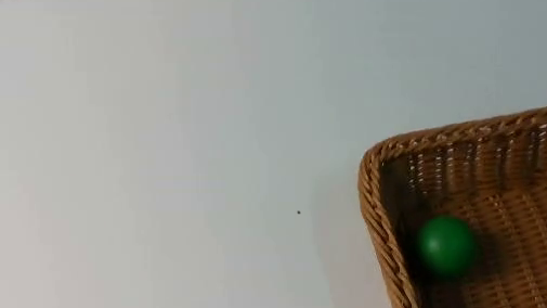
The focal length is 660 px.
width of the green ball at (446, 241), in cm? Approximately 4.1 cm.
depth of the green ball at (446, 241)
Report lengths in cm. Around 44.9 cm.
